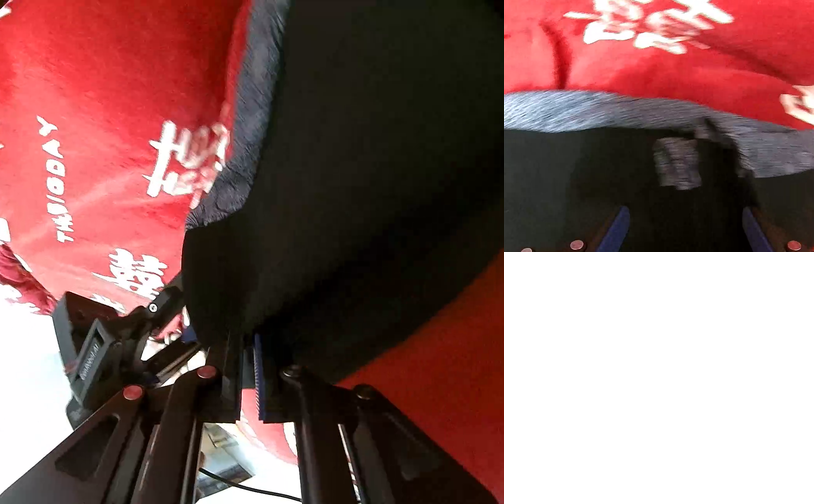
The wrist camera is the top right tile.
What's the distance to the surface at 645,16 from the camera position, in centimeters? approx. 19.2 centimeters
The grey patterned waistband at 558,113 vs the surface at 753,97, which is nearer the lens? the grey patterned waistband at 558,113
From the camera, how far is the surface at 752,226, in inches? approx. 3.4 inches
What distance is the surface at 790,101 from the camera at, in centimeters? approx. 28.7 centimeters
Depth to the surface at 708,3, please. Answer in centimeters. approx. 16.5 centimeters
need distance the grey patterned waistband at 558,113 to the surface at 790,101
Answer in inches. approx. 13.9 inches
